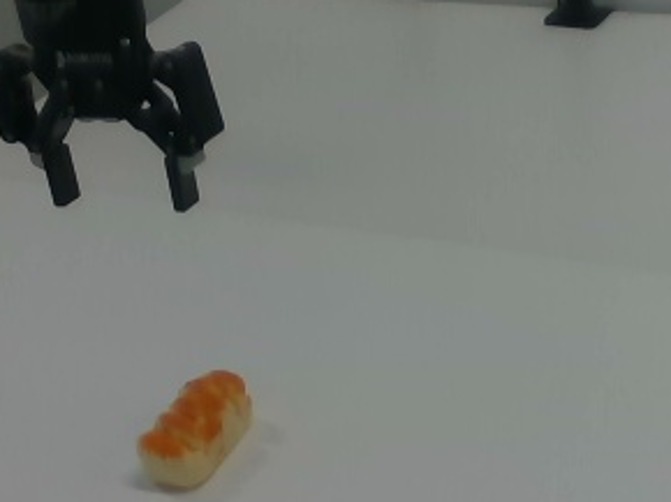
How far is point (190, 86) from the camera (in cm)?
84.0
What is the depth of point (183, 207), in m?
0.88
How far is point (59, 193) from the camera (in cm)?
91.3
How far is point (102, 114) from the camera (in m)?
0.87
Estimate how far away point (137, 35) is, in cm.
84.4
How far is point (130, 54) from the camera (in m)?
0.84
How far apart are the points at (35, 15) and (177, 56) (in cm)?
8.5
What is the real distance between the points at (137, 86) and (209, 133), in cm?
5.1
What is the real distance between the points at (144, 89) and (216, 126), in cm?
5.1
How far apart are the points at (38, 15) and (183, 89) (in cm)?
9.4
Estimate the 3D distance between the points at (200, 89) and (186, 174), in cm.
5.6
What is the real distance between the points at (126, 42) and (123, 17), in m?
0.02
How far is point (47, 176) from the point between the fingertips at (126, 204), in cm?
5.4
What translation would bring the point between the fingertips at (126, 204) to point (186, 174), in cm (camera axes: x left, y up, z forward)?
-4.4, 1.6, -3.8
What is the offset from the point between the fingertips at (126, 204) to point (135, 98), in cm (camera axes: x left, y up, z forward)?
-1.5, 6.1, -5.1
